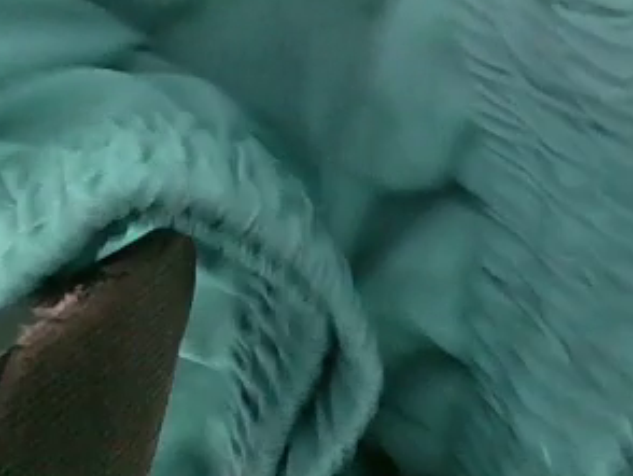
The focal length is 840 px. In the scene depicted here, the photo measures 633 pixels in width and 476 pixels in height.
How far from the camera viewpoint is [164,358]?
140 millimetres

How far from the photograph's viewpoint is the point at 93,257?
12.9 centimetres

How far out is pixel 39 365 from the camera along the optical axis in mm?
101

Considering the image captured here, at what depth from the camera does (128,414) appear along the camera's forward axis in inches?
5.00

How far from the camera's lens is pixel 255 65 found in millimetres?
162
